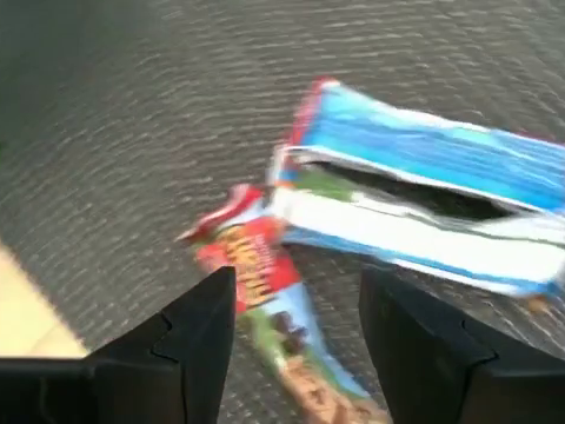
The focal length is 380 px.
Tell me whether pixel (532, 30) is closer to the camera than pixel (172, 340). no
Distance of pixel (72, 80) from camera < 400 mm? yes
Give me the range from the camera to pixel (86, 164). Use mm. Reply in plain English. It's roughly 169 mm from the lens.
